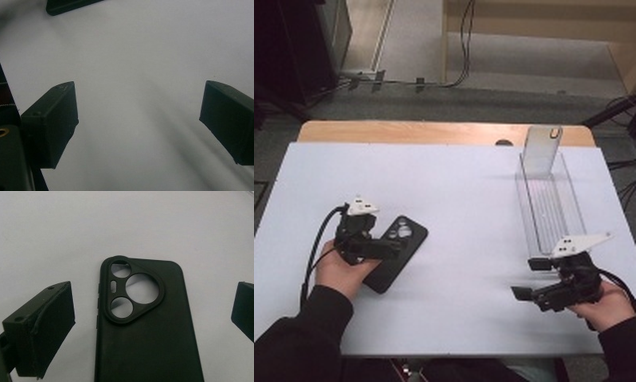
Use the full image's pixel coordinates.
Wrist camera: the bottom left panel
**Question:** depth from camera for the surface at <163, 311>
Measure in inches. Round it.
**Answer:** 6 inches

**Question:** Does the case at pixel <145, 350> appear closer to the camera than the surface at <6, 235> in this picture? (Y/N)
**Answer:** Y

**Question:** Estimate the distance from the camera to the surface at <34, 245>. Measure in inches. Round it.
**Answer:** 7 inches

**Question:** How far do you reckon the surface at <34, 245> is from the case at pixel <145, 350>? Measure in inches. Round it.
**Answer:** 6 inches

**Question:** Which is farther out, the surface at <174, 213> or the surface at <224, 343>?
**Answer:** the surface at <174, 213>

